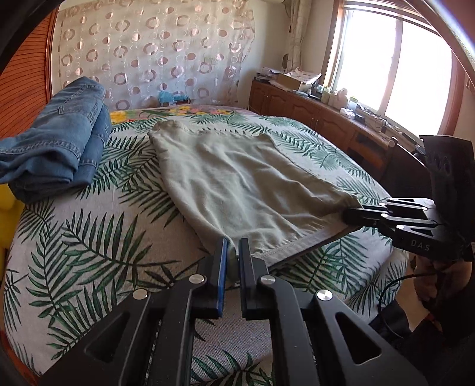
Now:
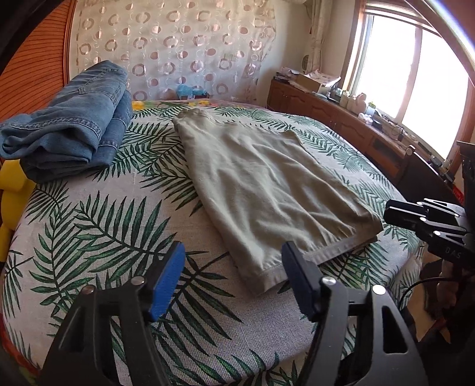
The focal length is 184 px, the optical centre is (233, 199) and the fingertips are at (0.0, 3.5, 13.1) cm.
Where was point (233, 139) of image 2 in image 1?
[206, 148]
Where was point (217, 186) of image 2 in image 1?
[189, 194]
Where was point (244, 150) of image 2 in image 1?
[216, 159]
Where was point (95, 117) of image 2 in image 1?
[73, 138]
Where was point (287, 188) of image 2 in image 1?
[257, 193]
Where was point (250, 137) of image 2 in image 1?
[223, 144]
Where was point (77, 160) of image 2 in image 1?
[60, 181]
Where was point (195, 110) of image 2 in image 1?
[169, 122]
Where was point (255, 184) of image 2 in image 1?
[225, 193]
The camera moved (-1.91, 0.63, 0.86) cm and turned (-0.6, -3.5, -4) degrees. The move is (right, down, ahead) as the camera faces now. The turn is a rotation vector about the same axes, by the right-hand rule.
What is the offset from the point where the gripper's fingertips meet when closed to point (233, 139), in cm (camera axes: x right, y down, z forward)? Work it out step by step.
In image 1: (206, 148)
Lens distortion: too large to triangulate
Estimated depth ≈ 25.5 cm
Right of the camera ≈ 0.1 cm
Down from the camera ≈ -8.8 cm
From the fingertips = (right, down, depth) − fingertips = (0.1, -8.8, 25.5) − (0.0, 3.5, 13.1) = (0.1, -12.3, 12.4) cm
Would closing now pinch that exact spot? no
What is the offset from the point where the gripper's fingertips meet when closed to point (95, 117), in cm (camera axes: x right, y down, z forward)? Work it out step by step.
In image 1: (73, 138)
Lens distortion: large, but it has little effect on this depth
With the camera's turn undone = (73, 138) rotated by (0.6, 3.5, 4) degrees = (96, 129)
Disparity in y = 129 − 117 = 12 px
Pixels from centre = 129 − 199 = -70 px
Depth = (focal length × move down − pixels from centre × move ahead) / disparity = (184 × 0.63 − (-70) × 0.86) / 12 = (115.92 − (-60.2)) / 12 = 176.12 / 12 = 14.7 cm
Right of the camera ≈ -15.4 cm
Down from the camera ≈ -9.2 cm
From the fingertips = (right, down, depth) − fingertips = (-15.4, -9.2, 14.7) − (0.0, 3.5, 13.1) = (-15.4, -12.7, 1.6) cm
Would closing now pinch that exact spot? no
